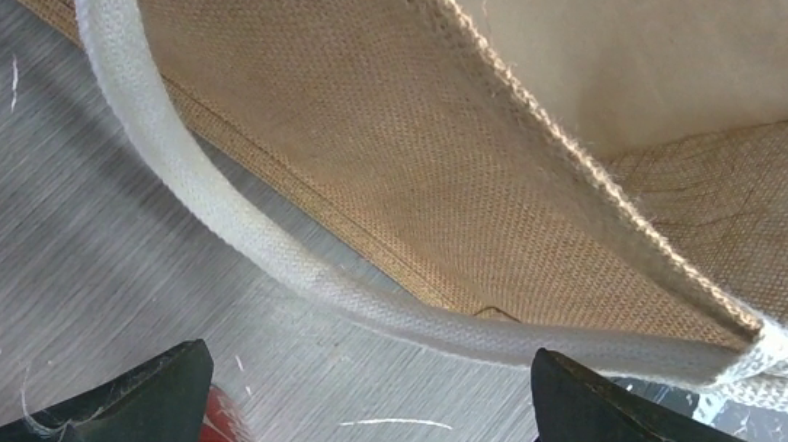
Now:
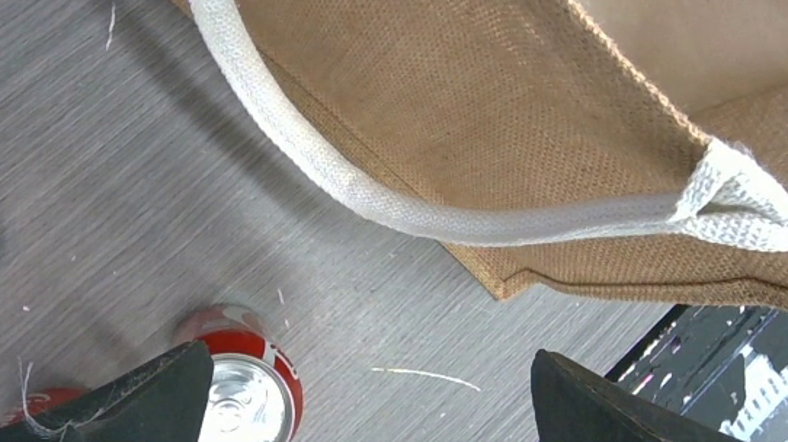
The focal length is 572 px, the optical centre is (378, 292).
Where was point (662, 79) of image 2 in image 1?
[624, 116]
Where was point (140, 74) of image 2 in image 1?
[55, 137]
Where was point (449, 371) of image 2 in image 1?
[420, 414]
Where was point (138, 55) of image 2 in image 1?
[51, 115]
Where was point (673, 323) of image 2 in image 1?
hidden
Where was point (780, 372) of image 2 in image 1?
hidden
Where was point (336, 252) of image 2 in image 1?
[295, 309]
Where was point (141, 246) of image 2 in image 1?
[78, 329]
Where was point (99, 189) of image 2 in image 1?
[21, 272]
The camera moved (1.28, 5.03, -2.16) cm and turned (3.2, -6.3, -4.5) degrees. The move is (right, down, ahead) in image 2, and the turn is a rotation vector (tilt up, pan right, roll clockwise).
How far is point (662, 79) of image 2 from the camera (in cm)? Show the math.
Same point in image 1: (624, 116)
Lens distortion: small
Without the rotation = (624, 116) rotated by (-3.2, 6.3, 4.5) degrees = (711, 165)
Disparity in y = 165 - 79 = 86 px
Pixels from centre = 165 - 292 = -127 px
Depth = (focal length * move down - pixels from centre * move ahead) / disparity = (572 * 5.03 - (-127) * (-2.16)) / 86 = (2877.16 - 274.32) / 86 = 2602.84 / 86 = 30.3 cm
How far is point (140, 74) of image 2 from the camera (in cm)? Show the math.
Same point in image 1: (55, 137)
Lens distortion: small
Without the rotation = (55, 137) rotated by (-3.2, 6.3, 4.5) degrees = (148, 157)
Disparity in y = 157 - 74 = 83 px
Pixels from centre = 157 - 292 = -135 px
Depth = (focal length * move down - pixels from centre * move ahead) / disparity = (572 * 5.03 - (-135) * (-2.16)) / 83 = (2877.16 - 291.6) / 83 = 2585.56 / 83 = 31.2 cm
